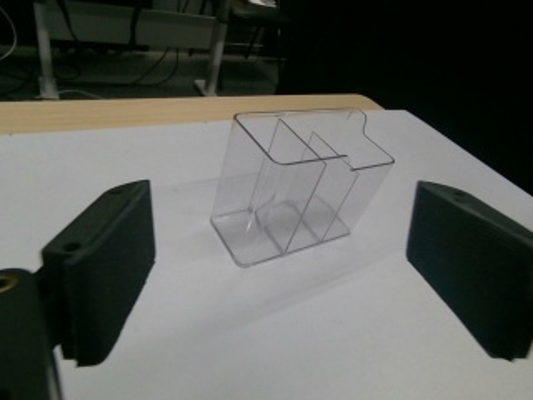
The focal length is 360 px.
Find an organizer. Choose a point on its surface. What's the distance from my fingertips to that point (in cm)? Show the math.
Where the fingertips would meet: pixel (290, 206), depth ≈ 11.2 cm
Organizer: pixel (297, 189), depth ≈ 24.9 cm
Ahead = object depth - fingertip depth = 24.9 - 11.2 = 13.7 cm
Right of the fingertips ≈ 1.7 cm
Down from the fingertips ≈ -1.0 cm
Total distance = √(ahead² + right² + down²) = √(13.7² + 1.7² + (-1.0)²) = 13.8 cm
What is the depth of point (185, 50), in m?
2.12
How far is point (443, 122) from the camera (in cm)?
98.6
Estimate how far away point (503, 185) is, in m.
0.51
